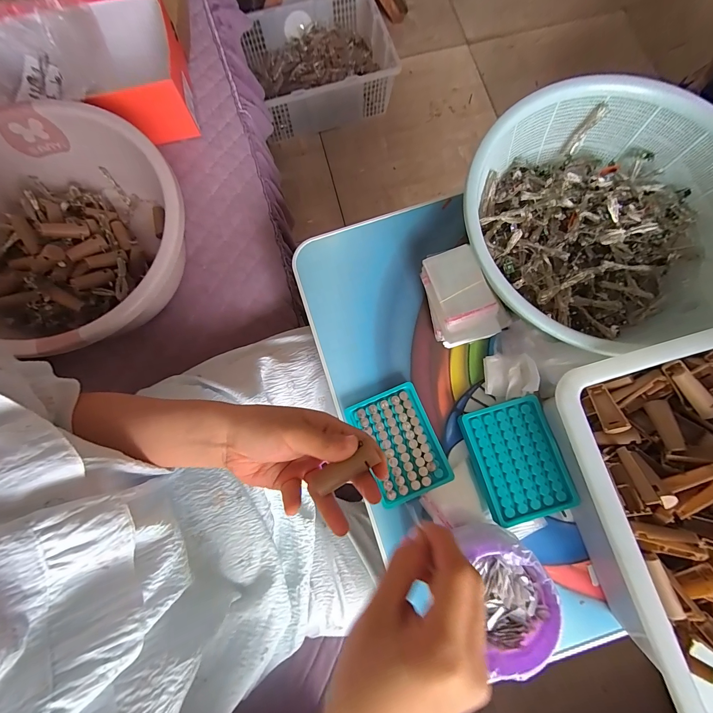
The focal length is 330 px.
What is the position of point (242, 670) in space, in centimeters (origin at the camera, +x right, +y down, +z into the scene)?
(-11.0, 30.2, 31.3)

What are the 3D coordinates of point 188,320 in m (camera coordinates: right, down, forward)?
(-0.269, -0.058, 0.521)

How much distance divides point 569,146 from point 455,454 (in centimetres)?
42.7

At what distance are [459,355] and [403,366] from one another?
7.5 centimetres

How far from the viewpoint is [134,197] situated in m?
0.535

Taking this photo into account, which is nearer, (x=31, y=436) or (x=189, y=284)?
(x=31, y=436)

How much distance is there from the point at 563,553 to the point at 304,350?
0.415 metres

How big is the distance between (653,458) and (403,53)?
53.46 inches

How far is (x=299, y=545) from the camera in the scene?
392mm

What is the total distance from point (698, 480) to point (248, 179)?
27.99 inches

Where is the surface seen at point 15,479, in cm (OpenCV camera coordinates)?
(-19.3, 6.9, 18.5)

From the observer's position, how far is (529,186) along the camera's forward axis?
42.6 centimetres

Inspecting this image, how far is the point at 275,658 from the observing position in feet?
1.216

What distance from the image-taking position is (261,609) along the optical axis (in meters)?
0.323

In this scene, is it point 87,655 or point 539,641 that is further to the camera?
point 539,641

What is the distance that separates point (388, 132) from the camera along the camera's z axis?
1.062 meters

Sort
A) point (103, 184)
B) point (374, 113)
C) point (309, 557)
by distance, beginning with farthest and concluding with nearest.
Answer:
point (374, 113), point (103, 184), point (309, 557)

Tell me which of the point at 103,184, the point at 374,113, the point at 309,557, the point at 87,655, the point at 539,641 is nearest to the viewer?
the point at 87,655

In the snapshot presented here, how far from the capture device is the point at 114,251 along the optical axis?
0.476 metres

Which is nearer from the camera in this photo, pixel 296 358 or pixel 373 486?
pixel 373 486

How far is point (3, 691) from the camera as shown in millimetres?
154

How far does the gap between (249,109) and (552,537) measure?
85.1cm

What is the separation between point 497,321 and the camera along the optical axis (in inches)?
16.37
